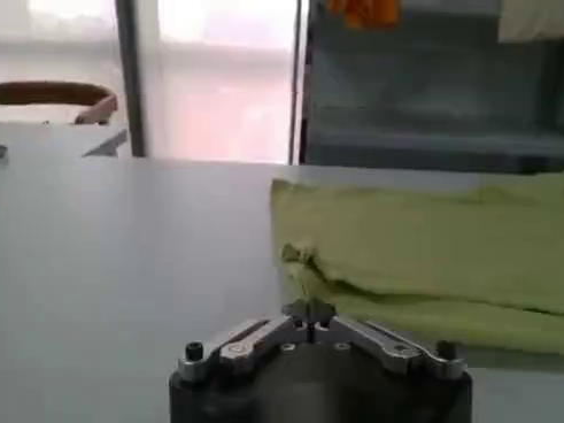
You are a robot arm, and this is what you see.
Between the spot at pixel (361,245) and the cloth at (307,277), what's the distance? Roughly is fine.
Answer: About 8 cm
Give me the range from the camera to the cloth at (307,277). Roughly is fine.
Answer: About 29 cm
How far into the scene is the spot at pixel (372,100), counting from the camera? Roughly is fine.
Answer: About 140 cm
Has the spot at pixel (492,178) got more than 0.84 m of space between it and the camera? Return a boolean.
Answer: False
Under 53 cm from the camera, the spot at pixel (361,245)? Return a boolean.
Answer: True
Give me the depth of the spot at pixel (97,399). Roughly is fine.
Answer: About 19 cm
